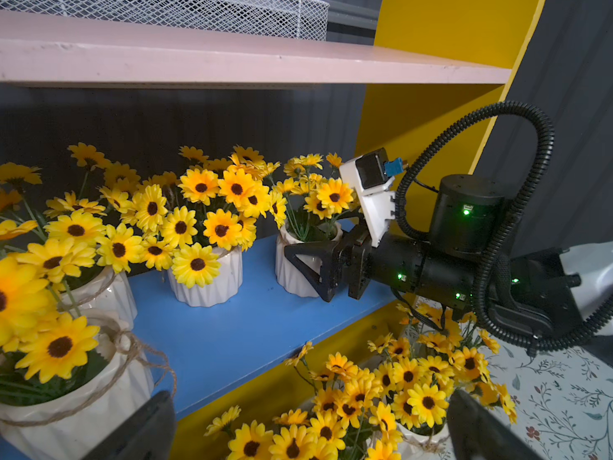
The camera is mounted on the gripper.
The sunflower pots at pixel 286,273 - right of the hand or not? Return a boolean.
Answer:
false
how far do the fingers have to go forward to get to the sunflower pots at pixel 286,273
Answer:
It's 252 millimeters.
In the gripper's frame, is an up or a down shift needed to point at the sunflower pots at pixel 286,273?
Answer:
Move the gripper down.
